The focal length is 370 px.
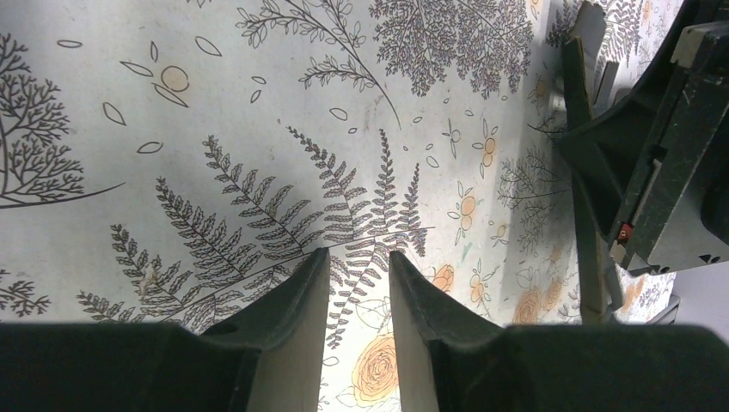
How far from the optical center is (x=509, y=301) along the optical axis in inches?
10.25

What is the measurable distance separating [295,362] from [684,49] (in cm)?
12.4

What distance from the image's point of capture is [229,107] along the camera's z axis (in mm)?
118

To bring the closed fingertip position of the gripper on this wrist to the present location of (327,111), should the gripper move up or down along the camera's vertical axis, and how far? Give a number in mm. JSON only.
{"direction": "up", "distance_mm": 56}

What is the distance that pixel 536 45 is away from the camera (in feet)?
0.720

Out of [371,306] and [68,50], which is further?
[371,306]

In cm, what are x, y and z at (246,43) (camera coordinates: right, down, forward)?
(-3.8, -5.3, 11.8)

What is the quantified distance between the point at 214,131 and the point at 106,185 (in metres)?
0.034

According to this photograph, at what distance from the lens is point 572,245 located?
0.310 meters

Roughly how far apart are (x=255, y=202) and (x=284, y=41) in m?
0.056

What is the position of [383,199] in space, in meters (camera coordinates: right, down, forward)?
(0.008, -0.005, 0.168)

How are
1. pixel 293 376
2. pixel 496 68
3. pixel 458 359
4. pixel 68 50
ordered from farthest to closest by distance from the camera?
pixel 496 68, pixel 68 50, pixel 293 376, pixel 458 359

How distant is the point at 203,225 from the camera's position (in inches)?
4.75

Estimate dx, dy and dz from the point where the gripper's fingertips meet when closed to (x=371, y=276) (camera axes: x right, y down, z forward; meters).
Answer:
(0.005, 0.012, 0.023)

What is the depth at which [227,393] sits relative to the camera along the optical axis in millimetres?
45

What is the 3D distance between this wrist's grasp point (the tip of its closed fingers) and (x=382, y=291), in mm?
38

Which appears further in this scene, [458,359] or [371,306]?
[371,306]

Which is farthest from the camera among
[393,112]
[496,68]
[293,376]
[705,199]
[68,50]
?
[496,68]

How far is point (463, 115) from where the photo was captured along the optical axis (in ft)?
0.624

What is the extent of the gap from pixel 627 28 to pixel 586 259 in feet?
0.675

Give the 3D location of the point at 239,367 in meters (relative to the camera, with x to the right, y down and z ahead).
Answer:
(-0.016, 0.020, 0.047)

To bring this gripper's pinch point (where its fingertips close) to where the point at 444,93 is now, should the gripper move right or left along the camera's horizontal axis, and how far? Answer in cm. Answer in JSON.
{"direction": "right", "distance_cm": 4.0}

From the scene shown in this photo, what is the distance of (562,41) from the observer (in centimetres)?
23.7

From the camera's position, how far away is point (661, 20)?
0.336m

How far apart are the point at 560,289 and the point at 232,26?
1.034ft

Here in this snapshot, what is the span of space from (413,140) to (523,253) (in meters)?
0.140
